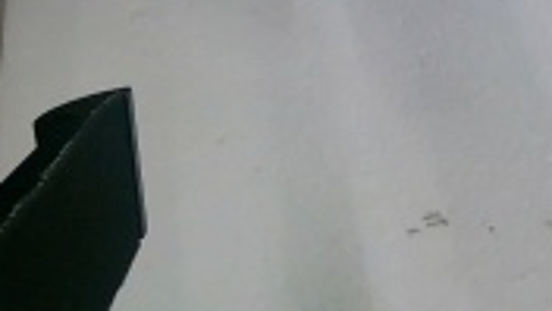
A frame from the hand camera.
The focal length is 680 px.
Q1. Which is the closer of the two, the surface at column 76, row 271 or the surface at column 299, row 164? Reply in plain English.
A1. Of the surface at column 76, row 271 and the surface at column 299, row 164, the camera is closer to the surface at column 76, row 271.

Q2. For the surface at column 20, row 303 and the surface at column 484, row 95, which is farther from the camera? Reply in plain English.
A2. In terms of distance to the camera, between the surface at column 20, row 303 and the surface at column 484, row 95 the larger belongs to the surface at column 484, row 95.

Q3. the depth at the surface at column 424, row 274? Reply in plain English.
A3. The z-distance from the camera to the surface at column 424, row 274 is 24.9 centimeters.

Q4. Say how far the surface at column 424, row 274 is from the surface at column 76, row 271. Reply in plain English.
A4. Going straight from the surface at column 424, row 274 to the surface at column 76, row 271 covers 18.4 centimeters.

